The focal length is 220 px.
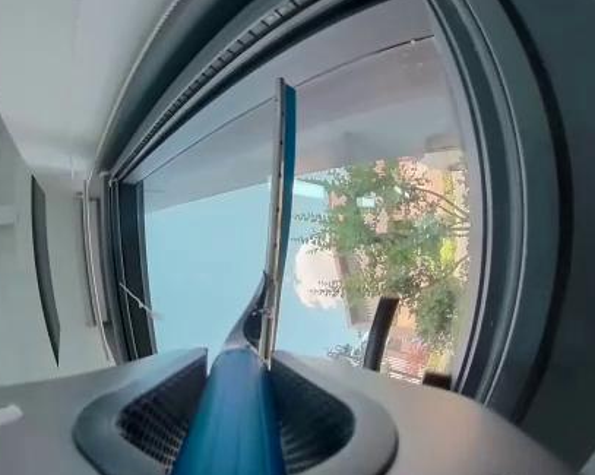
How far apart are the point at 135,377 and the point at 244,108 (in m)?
0.28

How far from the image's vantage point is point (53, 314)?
0.74 metres

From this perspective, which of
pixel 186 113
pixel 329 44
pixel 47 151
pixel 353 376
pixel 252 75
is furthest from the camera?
pixel 47 151

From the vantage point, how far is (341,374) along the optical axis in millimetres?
78

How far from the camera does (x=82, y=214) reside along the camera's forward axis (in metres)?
0.81

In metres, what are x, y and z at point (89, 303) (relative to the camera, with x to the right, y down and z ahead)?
(-1.107, 0.366, 0.839)

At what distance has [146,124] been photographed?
0.26 metres

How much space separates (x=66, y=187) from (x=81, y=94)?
31.57 inches

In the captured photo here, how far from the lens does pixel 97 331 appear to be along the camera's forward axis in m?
0.78

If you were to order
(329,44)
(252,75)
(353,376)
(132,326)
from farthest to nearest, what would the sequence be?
(132,326)
(252,75)
(329,44)
(353,376)

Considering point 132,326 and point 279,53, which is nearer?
point 279,53

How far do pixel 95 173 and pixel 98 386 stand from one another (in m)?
0.77

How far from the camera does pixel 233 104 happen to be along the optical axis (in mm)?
232

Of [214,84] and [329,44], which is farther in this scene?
[214,84]

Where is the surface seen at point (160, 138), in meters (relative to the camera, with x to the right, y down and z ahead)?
(-0.213, -0.166, 0.295)

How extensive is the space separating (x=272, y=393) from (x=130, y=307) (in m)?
0.64

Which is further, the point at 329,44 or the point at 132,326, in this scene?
the point at 132,326

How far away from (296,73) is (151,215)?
59.8 cm

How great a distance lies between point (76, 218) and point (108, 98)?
3.338ft

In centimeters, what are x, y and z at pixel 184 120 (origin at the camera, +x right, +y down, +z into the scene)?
(-14.5, -16.2, 25.4)

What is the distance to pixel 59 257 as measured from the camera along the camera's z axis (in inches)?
28.74

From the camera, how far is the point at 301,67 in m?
0.18

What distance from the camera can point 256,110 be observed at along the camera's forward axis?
252 mm
